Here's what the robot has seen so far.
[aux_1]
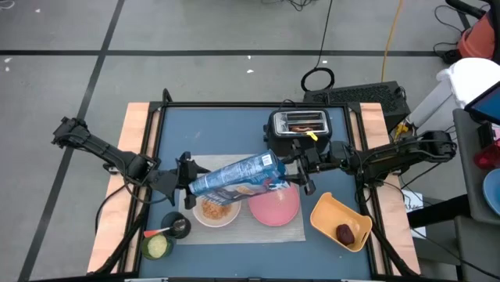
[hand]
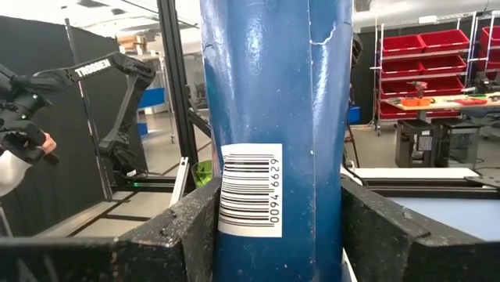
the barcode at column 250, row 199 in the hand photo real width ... 2.1 centimetres
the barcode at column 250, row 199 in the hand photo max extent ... 3.0 centimetres
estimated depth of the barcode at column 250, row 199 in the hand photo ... 8.2 centimetres
